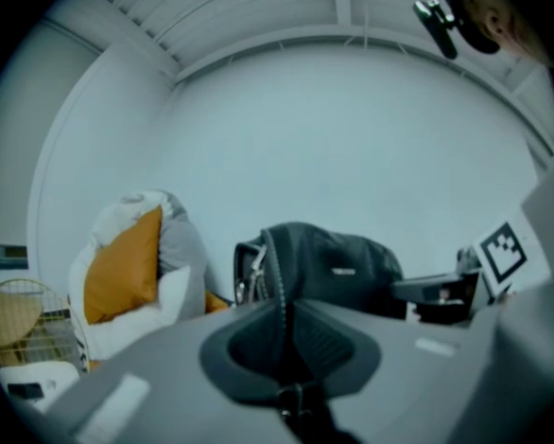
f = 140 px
Distance of the point at (x=336, y=148) from the lens, in centimeters? Reply in plain English.
Seen from the camera, the point at (x=336, y=148) lies at a depth of 61.3 cm.

For my depth test, please say which of the point at (x=296, y=125) and the point at (x=413, y=275) is the farther object. Reply in plain English.
As for the point at (x=296, y=125) and the point at (x=413, y=275), the farther away is the point at (x=296, y=125).

For this image, determine the depth of the point at (x=233, y=242). (Unit: centimeters) Reply in plain English.
The z-distance from the camera to the point at (x=233, y=242) is 70.1 cm.

Measure the point at (x=336, y=148) to the point at (x=233, y=242), straight line. (Unit: centimeters) Reply in plain English.
The real-world distance between the point at (x=336, y=148) and the point at (x=233, y=242) is approximately 68.9 cm.

I'd like the distance from the camera to the point at (x=202, y=310). (Unit: centimeters) Reply in plain English.
In this image, the depth of the point at (x=202, y=310) is roughly 45.1 cm.

I'd like the distance from the camera to the point at (x=332, y=145). (Unit: centimeters) Reply in plain English.
The point at (x=332, y=145) is at a depth of 62.1 cm.

